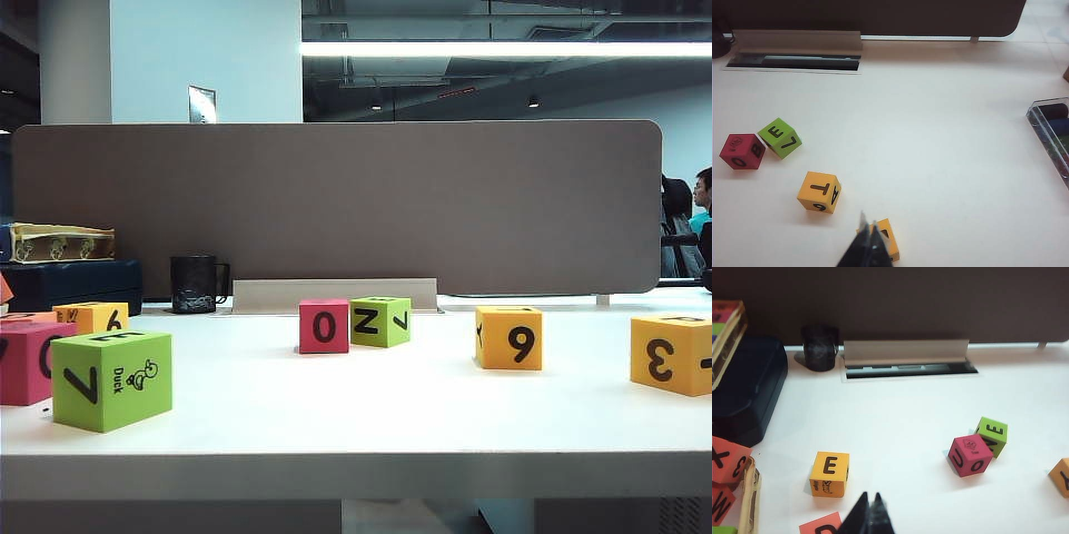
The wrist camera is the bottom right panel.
### How far ahead of your fingertips is the orange block @ (821, 524), counting only the way the gripper faces, in millimetres? Roughly is fine.
139 millimeters

### Work out how far left or right the orange block @ (821, 524) is from the claw. (Unit: millimetres) Roughly is fine.
85 millimeters left

